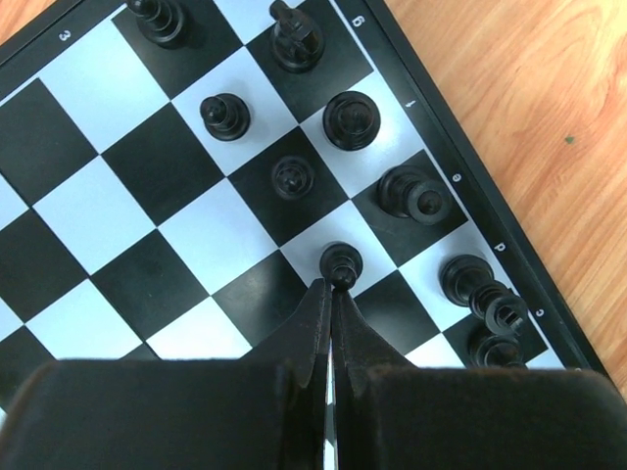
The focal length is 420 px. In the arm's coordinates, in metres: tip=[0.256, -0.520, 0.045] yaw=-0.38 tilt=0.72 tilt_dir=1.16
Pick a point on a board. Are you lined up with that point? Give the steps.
Board: at (113, 244)
Going straight down, the gripper lands at: (330, 284)
Gap right in the image: about -0.079 m
Gap up in the image: about 0.015 m
Image right, in the arm's axes = (cos(yaw), sin(yaw)) = (cos(-0.38), sin(-0.38)) = (0.929, -0.371)
Image up, in the arm's axes = (-sin(yaw), cos(yaw)) = (0.371, 0.929)
Move = gap right * image right + gap up * image up = -0.079 * (0.929, -0.371) + 0.015 * (0.371, 0.929) = (-0.068, 0.043) m
New position = tip + move = (0.256, -0.520) + (-0.068, 0.043) = (0.188, -0.477) m
Distance to move = sqrt((-0.068)^2 + 0.043^2) = 0.080 m
Lined up (within 0.02 m)? 0.080 >= 0.02, so no
